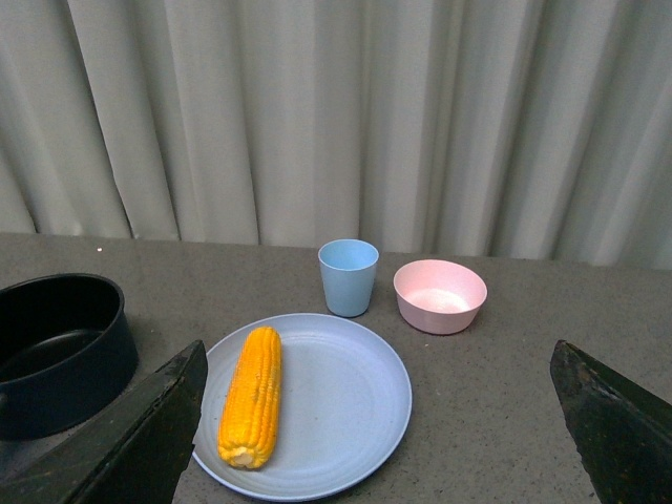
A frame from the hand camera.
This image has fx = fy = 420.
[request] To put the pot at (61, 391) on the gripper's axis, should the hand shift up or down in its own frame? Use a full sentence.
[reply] In the gripper's frame, pointing straight at the pot at (61, 391) requires the gripper to move down.
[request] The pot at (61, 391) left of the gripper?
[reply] yes
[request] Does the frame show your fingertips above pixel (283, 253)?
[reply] No.
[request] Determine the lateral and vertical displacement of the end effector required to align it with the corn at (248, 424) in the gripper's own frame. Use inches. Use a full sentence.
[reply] The alignment correction needed for the corn at (248, 424) in gripper coordinates is 3.3 inches left and 9.1 inches down.
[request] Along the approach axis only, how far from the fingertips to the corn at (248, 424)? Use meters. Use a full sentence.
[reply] Counting only the direction the gripper points, the corn at (248, 424) is ahead of the jaw tips by 0.160 meters.
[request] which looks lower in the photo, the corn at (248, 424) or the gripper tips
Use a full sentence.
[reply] The corn at (248, 424) is lower in the photo.
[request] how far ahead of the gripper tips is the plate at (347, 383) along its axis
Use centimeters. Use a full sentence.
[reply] The plate at (347, 383) lies ahead of the gripper tips, along the gripper axis, by 24.8 centimeters.
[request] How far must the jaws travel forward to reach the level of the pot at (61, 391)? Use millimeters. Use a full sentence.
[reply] The fingertips would draw even with the pot at (61, 391) after a forward move of 194 millimeters.
